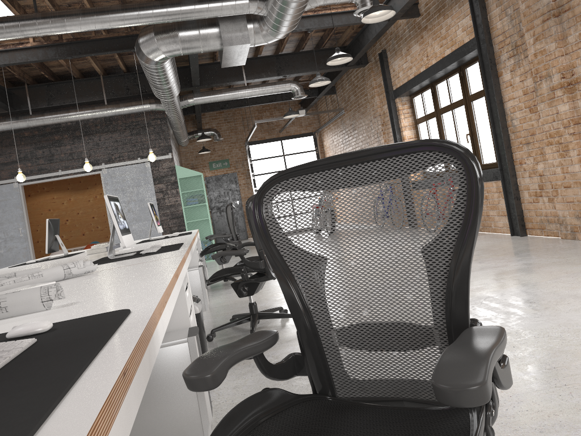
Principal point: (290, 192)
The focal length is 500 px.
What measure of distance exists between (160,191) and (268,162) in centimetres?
590

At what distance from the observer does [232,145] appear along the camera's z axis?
15.6 metres

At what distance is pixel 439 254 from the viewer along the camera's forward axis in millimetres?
1119

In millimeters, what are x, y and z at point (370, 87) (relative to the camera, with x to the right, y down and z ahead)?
(1737, -2267, 10873)

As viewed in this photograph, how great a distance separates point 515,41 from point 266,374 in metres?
6.00

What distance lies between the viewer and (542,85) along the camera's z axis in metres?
5.65

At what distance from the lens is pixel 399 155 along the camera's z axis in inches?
46.7

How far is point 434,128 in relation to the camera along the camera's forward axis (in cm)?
904

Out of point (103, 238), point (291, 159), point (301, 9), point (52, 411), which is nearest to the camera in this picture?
point (52, 411)

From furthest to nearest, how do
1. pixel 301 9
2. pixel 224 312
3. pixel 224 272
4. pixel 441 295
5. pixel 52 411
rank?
pixel 301 9 > pixel 224 312 > pixel 224 272 > pixel 441 295 > pixel 52 411

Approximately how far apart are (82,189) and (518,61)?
1258 centimetres

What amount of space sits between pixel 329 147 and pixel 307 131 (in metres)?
1.12

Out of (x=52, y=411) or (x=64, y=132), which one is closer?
(x=52, y=411)

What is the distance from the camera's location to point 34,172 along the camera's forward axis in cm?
993

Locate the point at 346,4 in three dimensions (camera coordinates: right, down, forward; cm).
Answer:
(101, -340, 907)

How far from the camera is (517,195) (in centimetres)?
647

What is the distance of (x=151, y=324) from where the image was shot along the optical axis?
120cm

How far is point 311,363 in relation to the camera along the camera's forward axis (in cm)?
131

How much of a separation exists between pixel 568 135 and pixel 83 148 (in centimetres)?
856

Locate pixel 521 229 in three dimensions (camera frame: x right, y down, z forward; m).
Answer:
(2.96, 0.47, 6.46)

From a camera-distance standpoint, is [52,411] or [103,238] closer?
[52,411]

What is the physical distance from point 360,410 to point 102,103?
33.1 feet

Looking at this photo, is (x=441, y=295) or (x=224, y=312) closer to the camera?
(x=441, y=295)
